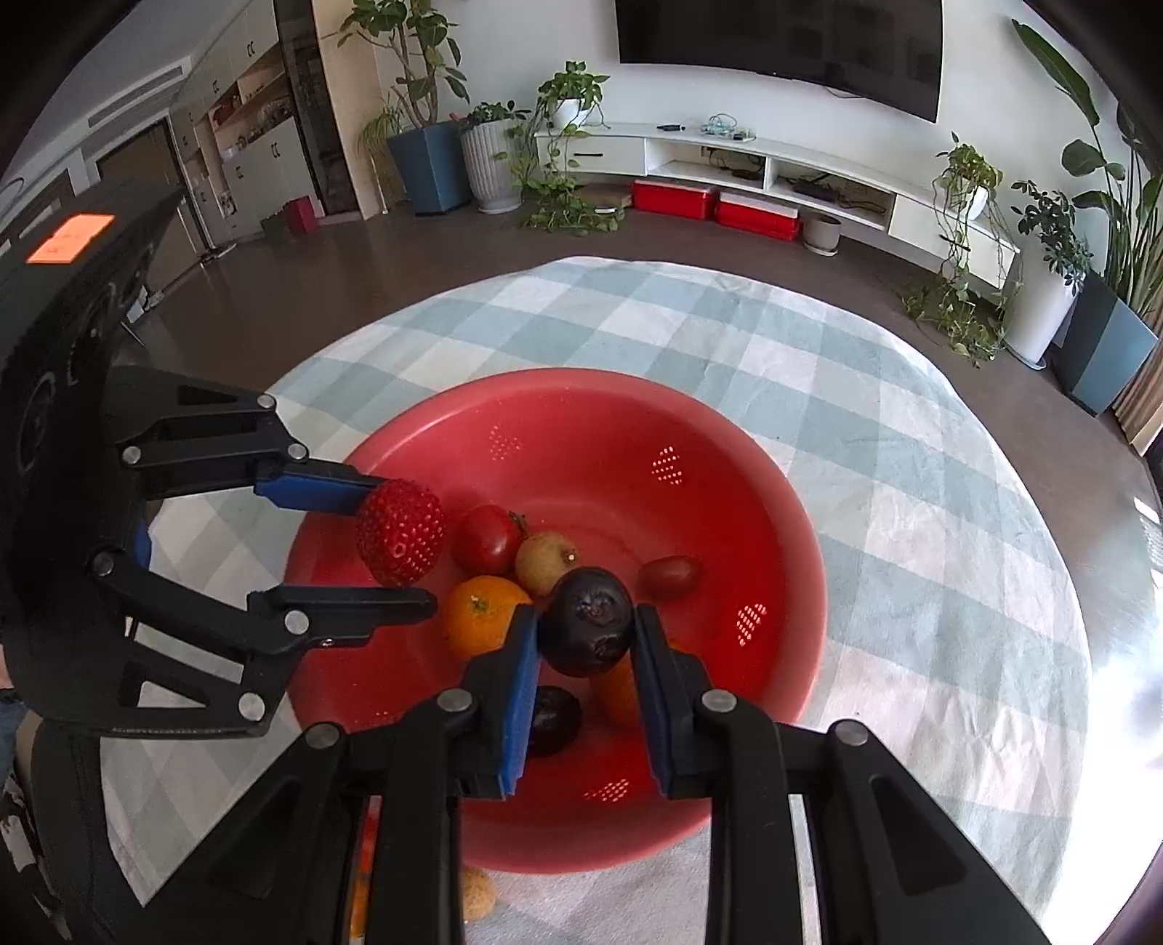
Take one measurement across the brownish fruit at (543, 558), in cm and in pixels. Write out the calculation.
Real size: about 2.7 cm
Opposite edges: (520, 584), (565, 536)
Size in the image = sqrt((565 - 520)^2 + (584 - 536)^2) = 66 px
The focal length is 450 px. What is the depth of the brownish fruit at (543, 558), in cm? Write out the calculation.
Distance = focal length * real size / size in the image = 450 * 2.7 / 66 = 18.4 cm
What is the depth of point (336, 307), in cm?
147.9
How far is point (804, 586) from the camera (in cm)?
13.1
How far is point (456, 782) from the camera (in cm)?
6.5
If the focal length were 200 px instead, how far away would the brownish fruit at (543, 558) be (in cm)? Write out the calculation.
Distance = focal length * real size / size in the image = 200 * 2.7 / 66 = 8.2 cm
